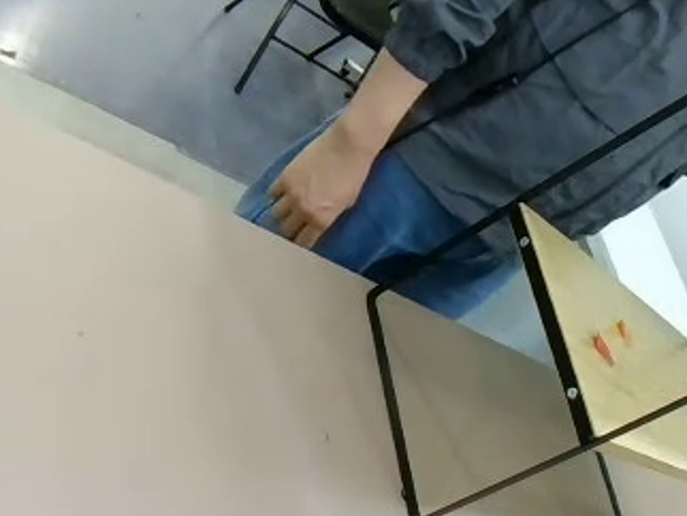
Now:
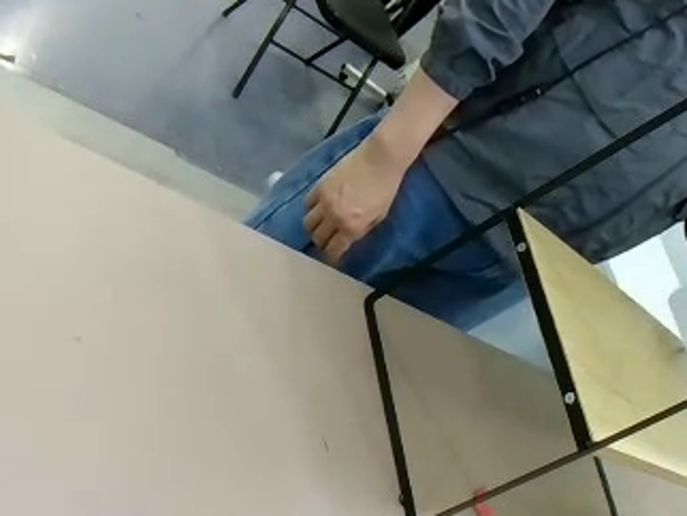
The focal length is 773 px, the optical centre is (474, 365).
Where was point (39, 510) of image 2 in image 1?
[41, 504]
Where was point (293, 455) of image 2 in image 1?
[295, 449]
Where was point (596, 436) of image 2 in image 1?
[598, 430]
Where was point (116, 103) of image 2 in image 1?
[117, 99]
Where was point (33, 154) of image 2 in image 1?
[34, 149]
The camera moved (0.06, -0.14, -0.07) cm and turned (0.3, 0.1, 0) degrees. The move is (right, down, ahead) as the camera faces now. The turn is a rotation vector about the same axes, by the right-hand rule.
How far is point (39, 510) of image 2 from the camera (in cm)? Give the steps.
Same point in image 1: (41, 504)
Lens distortion: too large to triangulate
Estimated depth ≈ 32.6 cm
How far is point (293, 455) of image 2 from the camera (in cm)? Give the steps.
Same point in image 1: (295, 449)
Lens distortion: small
Corrected for the turn = (295, 449) rotated by (-0.3, -0.1, 0) degrees = (293, 453)
Shift in y = 453 - 455 = -2 px, too small to triangulate
Estimated depth ≈ 50.0 cm
